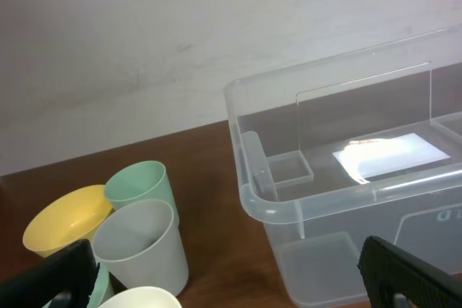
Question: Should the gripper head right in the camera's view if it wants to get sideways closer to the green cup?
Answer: no

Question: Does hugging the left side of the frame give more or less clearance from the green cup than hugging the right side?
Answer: less

